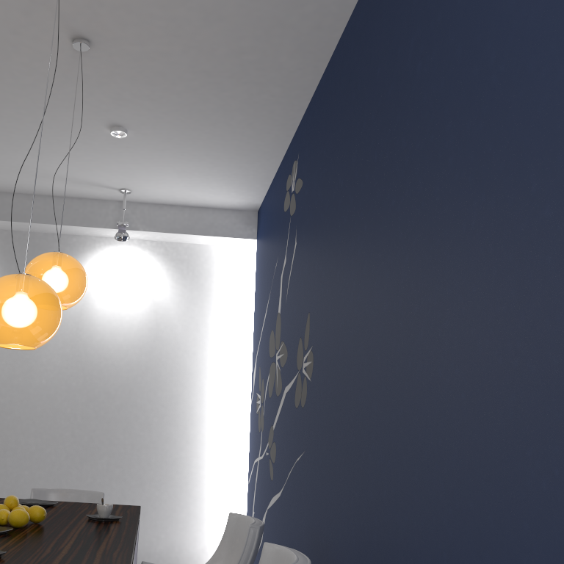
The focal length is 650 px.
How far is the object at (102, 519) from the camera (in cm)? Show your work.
Edge pixels: (87, 517), (121, 518)
Physical size ≈ 17.0 cm
Apparent size = √((121 − 87)² + (518 − 517)²) = 34 px
Distance from the camera = focal length × physical size / apparent size = 650 × 17.0 / 34 = 325.0 cm
